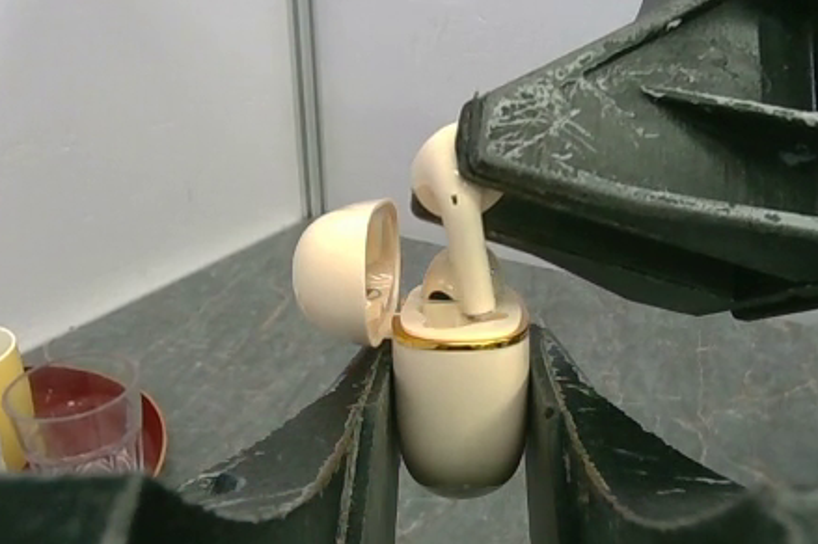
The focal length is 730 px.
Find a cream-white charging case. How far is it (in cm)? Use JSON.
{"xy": [461, 369], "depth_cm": 10.9}
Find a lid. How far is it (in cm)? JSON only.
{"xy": [349, 252], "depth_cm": 11.1}
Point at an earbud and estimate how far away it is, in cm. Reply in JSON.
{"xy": [453, 198], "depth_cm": 11.4}
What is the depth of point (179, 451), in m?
0.57
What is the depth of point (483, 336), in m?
0.11
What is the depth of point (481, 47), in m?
0.90
